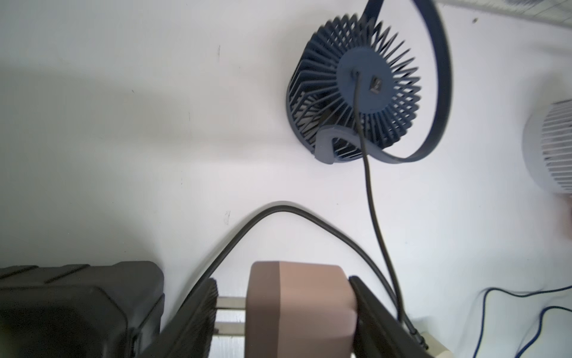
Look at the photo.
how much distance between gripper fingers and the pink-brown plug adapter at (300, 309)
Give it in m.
approximately 0.029 meters
